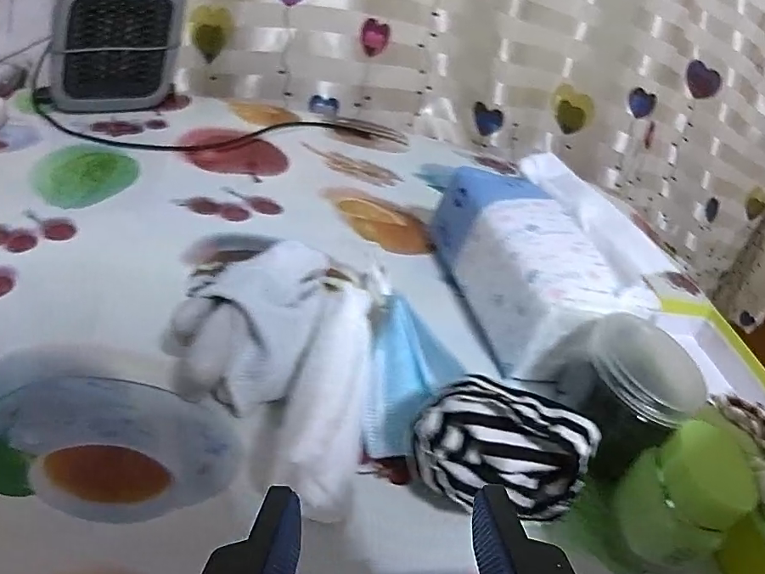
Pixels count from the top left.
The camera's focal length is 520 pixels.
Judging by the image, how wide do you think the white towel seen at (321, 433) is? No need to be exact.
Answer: 3 cm
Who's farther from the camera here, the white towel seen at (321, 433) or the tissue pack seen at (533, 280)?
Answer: the tissue pack
